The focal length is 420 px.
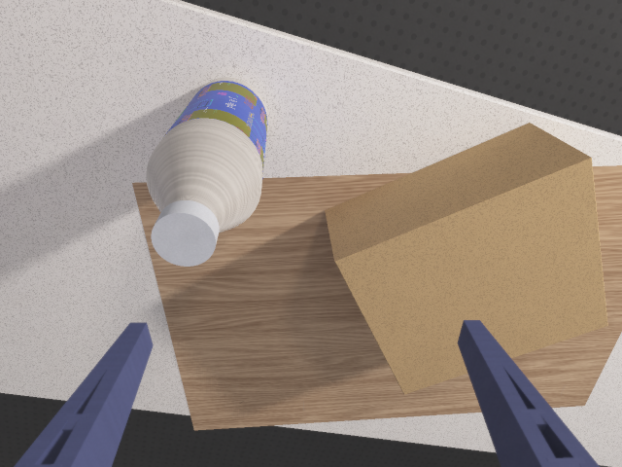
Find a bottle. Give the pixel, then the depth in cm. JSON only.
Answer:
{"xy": [208, 170], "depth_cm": 22.3}

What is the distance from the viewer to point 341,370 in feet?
1.851

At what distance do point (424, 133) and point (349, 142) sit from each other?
7.2cm

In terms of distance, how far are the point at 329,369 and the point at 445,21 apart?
2.652 ft

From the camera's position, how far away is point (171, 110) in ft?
1.234

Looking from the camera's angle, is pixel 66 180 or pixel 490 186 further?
pixel 66 180

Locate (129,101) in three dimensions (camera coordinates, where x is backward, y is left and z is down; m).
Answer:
(-0.370, 0.160, -0.116)

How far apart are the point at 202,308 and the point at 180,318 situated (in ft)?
0.103

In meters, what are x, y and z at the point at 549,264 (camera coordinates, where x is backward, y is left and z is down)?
(-0.371, -0.211, 0.027)

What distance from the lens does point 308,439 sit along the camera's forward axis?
5.600ft

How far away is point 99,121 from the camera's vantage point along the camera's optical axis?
0.377 meters

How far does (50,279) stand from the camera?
0.461 meters

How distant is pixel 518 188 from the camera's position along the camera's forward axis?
33.1cm

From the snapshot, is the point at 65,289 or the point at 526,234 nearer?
the point at 526,234

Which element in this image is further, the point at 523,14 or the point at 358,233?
the point at 523,14

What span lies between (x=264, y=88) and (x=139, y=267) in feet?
0.783

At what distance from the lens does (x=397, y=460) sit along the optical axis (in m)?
1.825

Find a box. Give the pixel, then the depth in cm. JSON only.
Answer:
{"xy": [475, 254], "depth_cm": 36.1}

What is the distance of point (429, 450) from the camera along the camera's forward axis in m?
1.803
